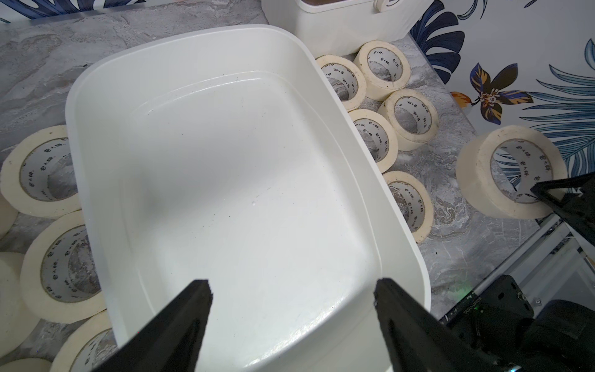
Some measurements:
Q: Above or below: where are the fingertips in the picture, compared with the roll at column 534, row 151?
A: below
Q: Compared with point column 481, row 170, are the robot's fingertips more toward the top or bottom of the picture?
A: bottom
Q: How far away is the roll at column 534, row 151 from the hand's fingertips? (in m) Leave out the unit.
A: 0.383
